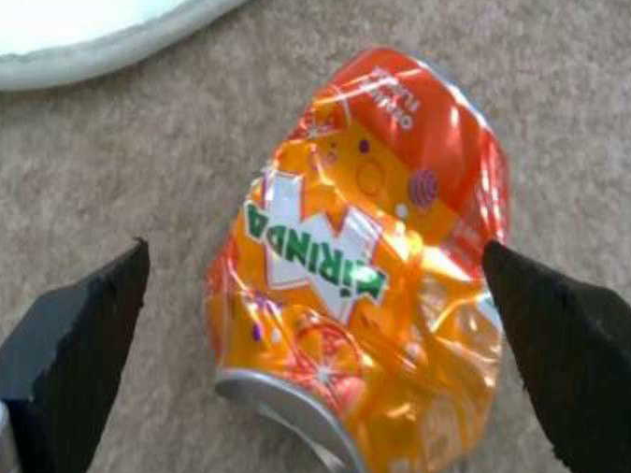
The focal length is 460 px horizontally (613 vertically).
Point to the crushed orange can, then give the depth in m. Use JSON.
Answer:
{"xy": [356, 277], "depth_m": 0.133}

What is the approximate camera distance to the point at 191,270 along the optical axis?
169 mm

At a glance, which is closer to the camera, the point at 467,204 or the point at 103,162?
the point at 467,204

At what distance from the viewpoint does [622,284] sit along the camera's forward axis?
0.204 metres

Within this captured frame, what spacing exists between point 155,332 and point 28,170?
7.2 centimetres

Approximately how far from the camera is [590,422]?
0.093 m

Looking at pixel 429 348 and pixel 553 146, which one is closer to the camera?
pixel 429 348

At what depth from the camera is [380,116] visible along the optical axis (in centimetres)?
14.9

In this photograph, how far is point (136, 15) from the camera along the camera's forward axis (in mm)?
189

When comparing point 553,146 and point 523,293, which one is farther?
point 553,146

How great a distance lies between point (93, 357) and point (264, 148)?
11.7 centimetres

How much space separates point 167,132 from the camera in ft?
0.619

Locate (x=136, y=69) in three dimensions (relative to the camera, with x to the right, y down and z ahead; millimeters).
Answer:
(-79, -55, 197)

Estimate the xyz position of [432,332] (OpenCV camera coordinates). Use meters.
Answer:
(0.034, 0.021, 0.134)

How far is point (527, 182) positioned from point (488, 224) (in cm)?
8.1

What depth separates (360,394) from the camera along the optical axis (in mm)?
121

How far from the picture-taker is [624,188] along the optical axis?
0.227 metres
